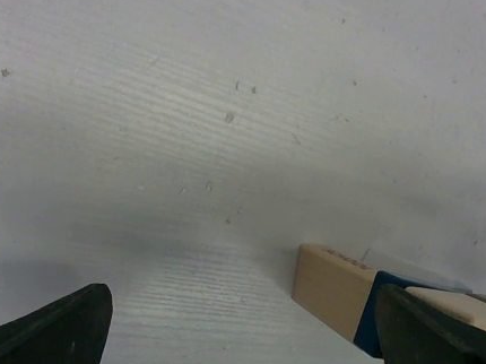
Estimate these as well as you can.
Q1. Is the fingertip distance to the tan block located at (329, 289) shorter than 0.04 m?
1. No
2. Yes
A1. 1

